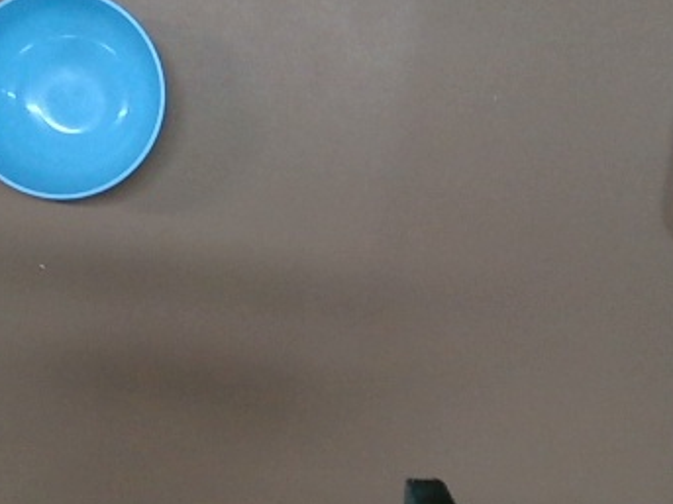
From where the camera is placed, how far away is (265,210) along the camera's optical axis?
54.1 centimetres

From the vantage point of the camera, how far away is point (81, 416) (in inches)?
21.52

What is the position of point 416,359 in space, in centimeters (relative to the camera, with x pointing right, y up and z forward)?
(5.7, -7.9, 57.9)

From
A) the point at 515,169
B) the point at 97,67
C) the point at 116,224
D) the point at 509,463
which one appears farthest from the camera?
the point at 509,463

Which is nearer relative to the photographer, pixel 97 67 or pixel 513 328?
pixel 97 67

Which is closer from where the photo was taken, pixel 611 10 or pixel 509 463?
pixel 611 10

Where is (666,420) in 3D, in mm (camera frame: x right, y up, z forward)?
(245, -126, 618)

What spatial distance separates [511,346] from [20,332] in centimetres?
36.0

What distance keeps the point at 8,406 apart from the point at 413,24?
401 millimetres

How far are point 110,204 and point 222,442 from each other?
7.66 inches

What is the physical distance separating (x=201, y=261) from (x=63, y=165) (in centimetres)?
11.8

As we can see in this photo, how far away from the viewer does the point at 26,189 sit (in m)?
0.468

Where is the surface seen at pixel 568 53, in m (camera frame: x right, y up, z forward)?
(0.162, 0.141, 0.556)

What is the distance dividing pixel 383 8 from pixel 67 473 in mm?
408

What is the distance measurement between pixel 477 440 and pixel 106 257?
30.8 cm

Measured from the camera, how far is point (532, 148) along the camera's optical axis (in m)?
0.564

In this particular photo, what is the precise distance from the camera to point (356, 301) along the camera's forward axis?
1.848 ft

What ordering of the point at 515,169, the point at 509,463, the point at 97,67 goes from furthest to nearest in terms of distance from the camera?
the point at 509,463
the point at 515,169
the point at 97,67

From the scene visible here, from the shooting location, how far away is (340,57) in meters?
0.530

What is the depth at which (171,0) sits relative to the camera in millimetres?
505

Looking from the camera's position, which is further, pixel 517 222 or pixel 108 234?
pixel 517 222

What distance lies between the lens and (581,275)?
1.924 ft

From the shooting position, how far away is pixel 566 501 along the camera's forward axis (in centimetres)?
61.7
